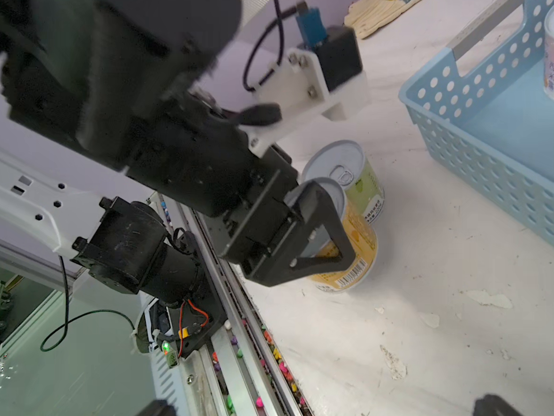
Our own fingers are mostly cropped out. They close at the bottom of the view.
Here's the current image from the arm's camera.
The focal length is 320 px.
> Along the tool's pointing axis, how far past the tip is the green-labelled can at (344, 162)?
26.2 cm.
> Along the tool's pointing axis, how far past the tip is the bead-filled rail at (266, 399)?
14.5 cm.
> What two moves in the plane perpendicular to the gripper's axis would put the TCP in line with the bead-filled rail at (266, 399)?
Left 5.5 cm, down 18.4 cm.
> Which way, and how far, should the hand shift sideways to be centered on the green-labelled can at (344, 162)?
Right 2.1 cm.
